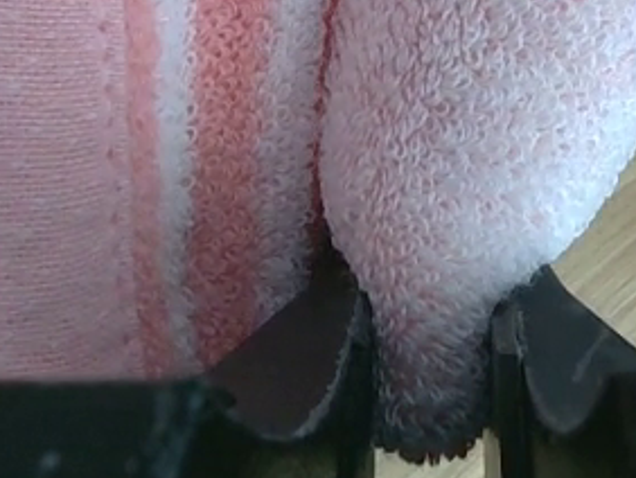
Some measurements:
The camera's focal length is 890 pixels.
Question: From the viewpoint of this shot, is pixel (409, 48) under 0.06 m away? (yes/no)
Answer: No.

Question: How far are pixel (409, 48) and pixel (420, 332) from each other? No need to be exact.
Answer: Estimated: 0.04 m.

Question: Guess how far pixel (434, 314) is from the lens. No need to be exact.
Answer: Around 0.11 m.

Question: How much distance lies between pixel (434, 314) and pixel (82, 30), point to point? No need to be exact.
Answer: ~0.06 m

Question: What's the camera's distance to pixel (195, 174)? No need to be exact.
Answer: Around 0.13 m.

